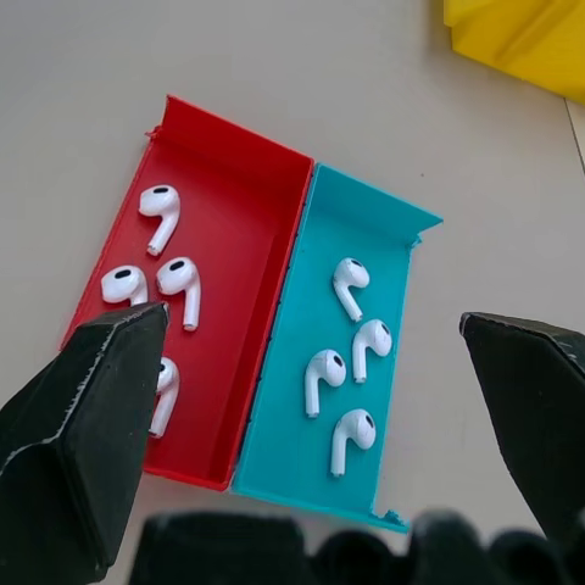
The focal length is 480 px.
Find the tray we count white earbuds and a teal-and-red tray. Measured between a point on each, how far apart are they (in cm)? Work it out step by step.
Tray we count white earbuds: pixel (322, 446), depth ≈ 21.2 cm
Teal-and-red tray: pixel (293, 230), depth ≈ 21.1 cm
Offset across the image ≈ 9.6 cm
Depth offset = 21.2 - 21.1 = 0.1 cm
Straight-line distance = sqrt(offset across the image^2 + depth offset^2) = sqrt(9.6^2 + 0.1^2) = 9.6 cm
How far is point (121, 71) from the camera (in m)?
0.232
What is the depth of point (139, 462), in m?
0.083
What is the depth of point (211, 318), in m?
0.210
